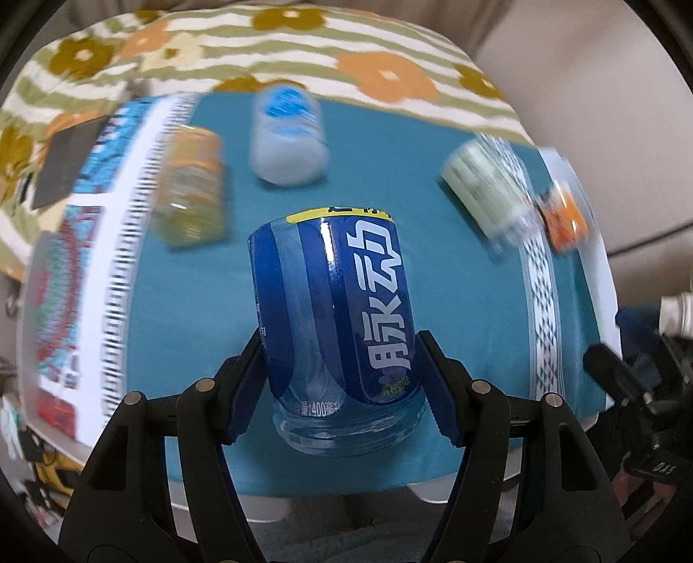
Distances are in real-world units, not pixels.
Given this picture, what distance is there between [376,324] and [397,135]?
26.4cm

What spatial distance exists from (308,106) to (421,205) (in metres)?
0.140

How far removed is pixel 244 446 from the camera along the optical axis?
0.156 m

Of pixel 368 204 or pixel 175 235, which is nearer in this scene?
pixel 175 235

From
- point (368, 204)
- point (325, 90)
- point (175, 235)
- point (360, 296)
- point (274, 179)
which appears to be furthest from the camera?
point (325, 90)

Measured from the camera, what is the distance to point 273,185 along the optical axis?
22.5 cm

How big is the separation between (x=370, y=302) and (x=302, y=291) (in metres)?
0.020

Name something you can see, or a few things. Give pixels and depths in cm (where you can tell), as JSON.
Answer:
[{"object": "teal cloth", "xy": [195, 312], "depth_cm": 18.0}, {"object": "blue-labelled clear plastic cup", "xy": [334, 312]}, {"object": "patterned mat", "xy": [65, 269]}, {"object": "dark laptop", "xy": [65, 169]}]

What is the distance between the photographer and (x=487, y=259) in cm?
25.0

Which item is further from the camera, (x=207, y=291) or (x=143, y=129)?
(x=143, y=129)

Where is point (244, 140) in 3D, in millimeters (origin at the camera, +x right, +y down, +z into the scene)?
(-100, -126, 233)

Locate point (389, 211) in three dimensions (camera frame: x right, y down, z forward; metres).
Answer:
(0.041, -0.050, 0.240)

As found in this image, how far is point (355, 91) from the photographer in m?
0.551

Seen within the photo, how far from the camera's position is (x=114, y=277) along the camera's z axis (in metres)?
0.169

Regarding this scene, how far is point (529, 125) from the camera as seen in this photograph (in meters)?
0.755

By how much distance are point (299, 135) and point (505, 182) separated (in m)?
0.187

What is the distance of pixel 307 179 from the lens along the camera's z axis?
0.732 feet

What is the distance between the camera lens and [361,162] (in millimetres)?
252
